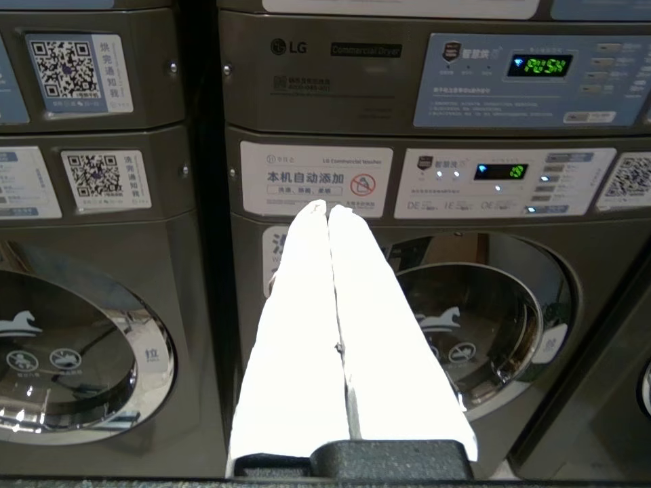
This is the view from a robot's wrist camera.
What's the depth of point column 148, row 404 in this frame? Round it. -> 34 inches
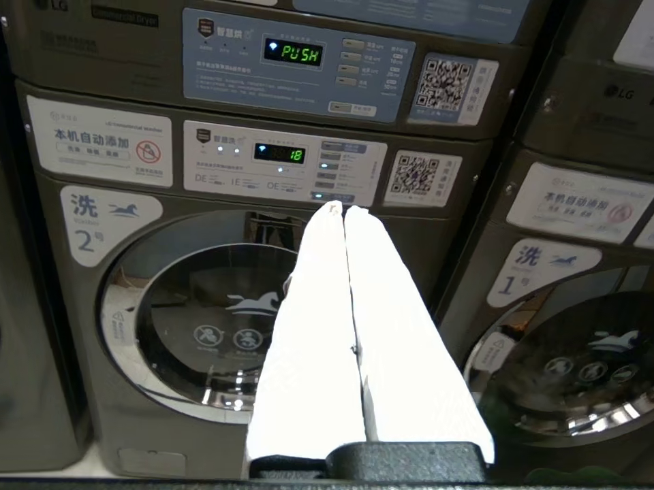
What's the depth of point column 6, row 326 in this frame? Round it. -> 31 inches
